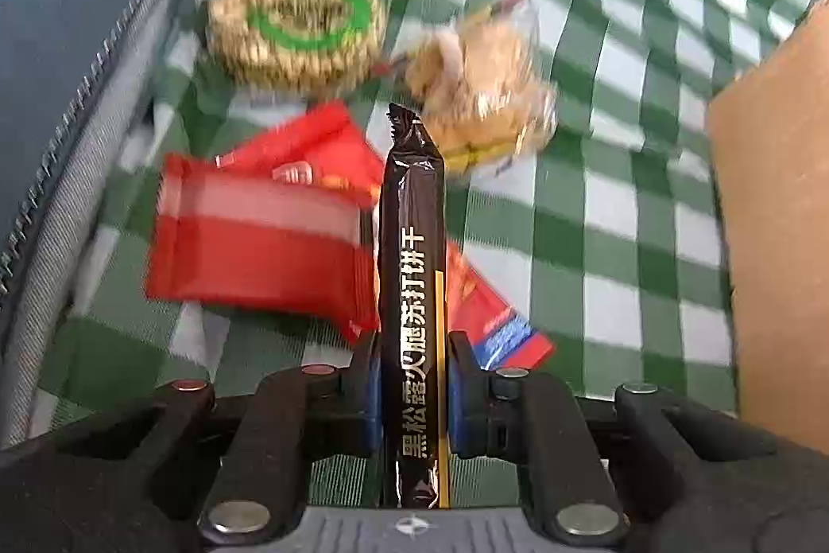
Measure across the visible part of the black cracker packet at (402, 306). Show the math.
Actual size ≈ 1.5 cm
Edges: (379, 307), (446, 306)
Size in the image = √((446 − 379)² + (307 − 306)²) = 67 px
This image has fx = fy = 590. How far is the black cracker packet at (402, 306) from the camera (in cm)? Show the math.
Depth = focal length × actual size ÷ size in the image = 590 × 1.5 ÷ 67 = 13.2 cm
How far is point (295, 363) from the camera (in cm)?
20.7
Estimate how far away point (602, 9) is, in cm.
37.1
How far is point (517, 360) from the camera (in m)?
0.224
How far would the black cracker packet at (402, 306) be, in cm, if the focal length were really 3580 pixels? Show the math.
Depth = focal length × actual size ÷ size in the image = 3580 × 1.5 ÷ 67 = 80.1 cm
